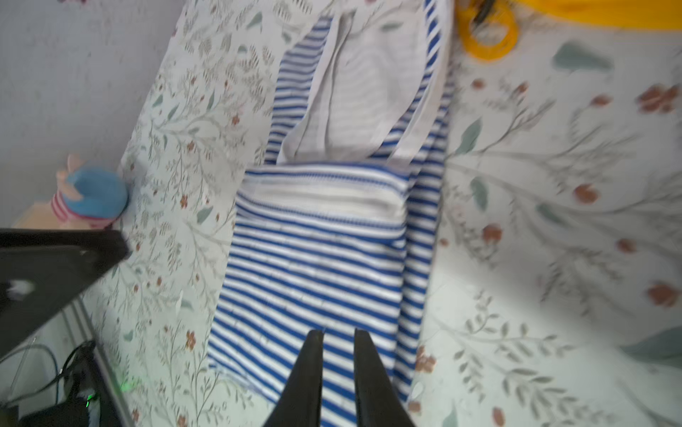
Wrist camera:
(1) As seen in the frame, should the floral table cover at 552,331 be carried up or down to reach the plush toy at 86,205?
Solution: Up
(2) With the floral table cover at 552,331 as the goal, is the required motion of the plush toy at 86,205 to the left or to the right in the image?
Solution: Right
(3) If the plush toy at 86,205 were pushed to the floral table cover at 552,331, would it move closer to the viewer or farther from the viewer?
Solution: Closer
